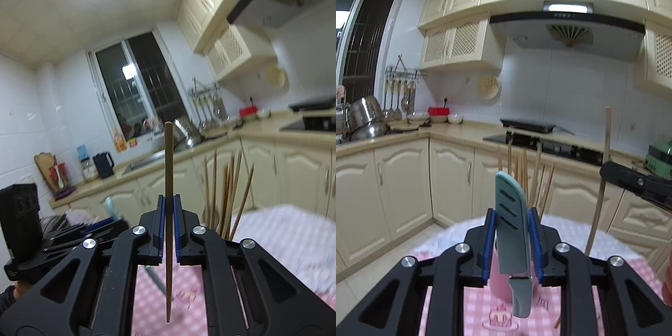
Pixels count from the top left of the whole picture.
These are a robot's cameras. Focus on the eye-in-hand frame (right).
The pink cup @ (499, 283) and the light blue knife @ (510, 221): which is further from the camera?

Probably the pink cup.

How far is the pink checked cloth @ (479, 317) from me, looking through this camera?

It's roughly 0.207 metres from the lens.

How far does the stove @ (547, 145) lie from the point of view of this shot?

0.973 metres, roughly.

